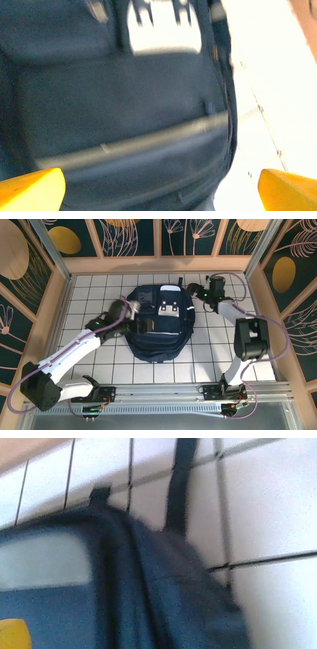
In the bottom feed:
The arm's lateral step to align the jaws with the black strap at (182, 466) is 0.010 metres to the right.
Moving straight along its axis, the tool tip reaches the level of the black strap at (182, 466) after 0.208 metres.
